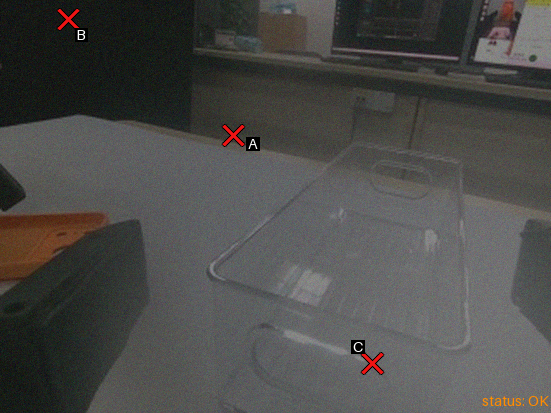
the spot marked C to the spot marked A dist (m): 1.74
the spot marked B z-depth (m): 1.39
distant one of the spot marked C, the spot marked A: spot marked A
